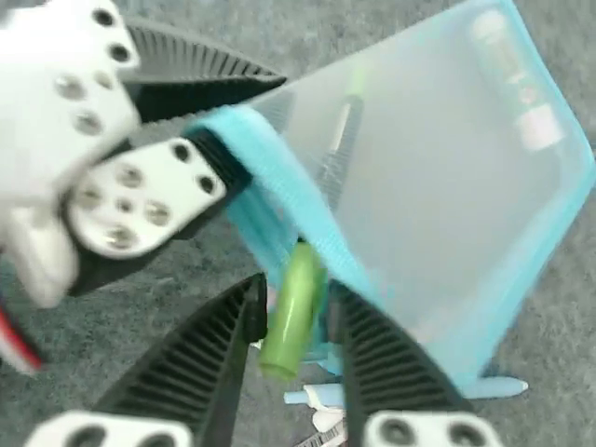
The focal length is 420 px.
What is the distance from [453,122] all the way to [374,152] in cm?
5.6

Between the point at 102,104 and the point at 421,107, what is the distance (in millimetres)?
194

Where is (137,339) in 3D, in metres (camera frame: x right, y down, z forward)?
(-0.090, 0.061, 0.223)

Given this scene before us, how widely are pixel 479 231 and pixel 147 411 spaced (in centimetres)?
21.9

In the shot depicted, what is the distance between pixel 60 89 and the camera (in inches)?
3.78

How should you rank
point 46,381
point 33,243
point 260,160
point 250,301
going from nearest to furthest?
point 33,243 < point 250,301 < point 260,160 < point 46,381

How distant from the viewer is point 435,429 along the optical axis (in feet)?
0.246

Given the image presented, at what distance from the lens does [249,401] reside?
22.7cm

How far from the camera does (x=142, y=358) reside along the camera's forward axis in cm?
9.1

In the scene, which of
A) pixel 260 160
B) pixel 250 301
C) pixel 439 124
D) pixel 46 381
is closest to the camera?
pixel 250 301

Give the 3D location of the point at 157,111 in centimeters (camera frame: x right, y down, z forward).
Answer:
(-5.2, -3.9, 14.6)

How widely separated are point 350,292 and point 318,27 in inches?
7.80

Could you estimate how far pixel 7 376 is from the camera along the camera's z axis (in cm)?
21.4

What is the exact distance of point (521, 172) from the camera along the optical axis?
0.851 ft

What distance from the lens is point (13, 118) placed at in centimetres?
8.6

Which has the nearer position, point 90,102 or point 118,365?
point 90,102

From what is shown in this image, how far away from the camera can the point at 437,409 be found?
3.20 inches

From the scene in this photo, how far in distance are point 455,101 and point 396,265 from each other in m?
0.108

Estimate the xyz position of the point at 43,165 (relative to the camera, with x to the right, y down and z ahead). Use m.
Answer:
(-0.054, -0.012, 0.086)

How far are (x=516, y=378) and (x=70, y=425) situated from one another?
24.6cm

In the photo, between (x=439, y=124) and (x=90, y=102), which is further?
(x=439, y=124)

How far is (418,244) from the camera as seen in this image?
243 millimetres

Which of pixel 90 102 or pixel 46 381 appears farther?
pixel 46 381
